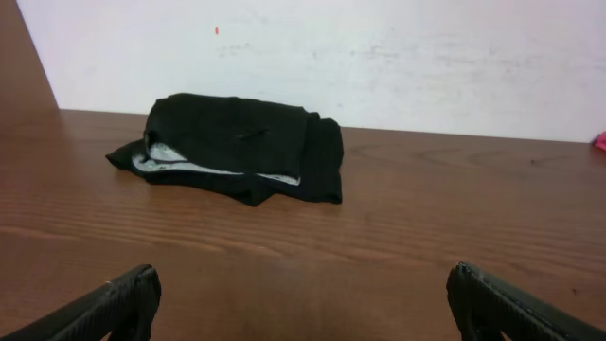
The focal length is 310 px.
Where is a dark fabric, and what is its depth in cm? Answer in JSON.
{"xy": [239, 135], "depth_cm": 47.9}
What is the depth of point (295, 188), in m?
0.402
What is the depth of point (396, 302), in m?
0.279
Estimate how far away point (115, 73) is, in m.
0.588
